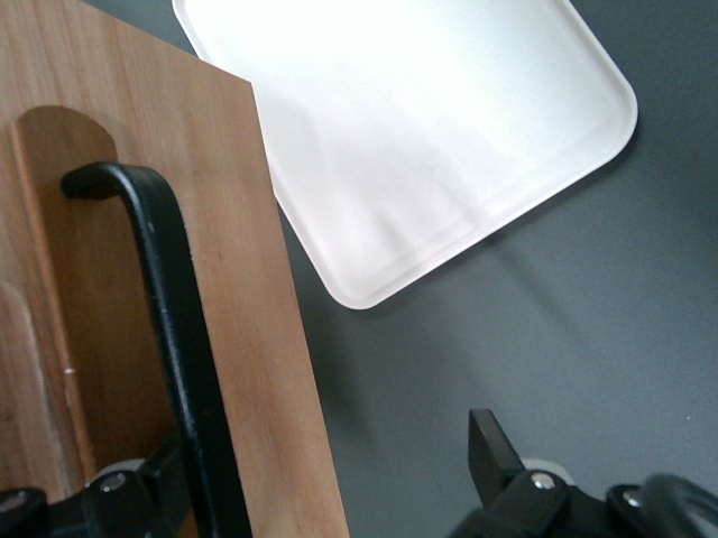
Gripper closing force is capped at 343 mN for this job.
Depth to point <146, 187>, please. (Unit: meters) Digits only.

0.114

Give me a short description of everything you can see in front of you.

A wooden panel with a black bar handle fills the left side, and a white tray with rounded corners lies on a plain dark grey surface at the top. Black gripper parts with metal screws show at the bottom left and bottom right corners.

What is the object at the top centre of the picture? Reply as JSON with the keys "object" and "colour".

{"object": "tray", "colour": "white"}

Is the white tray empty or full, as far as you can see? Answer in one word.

Empty

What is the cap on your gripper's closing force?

343 mN

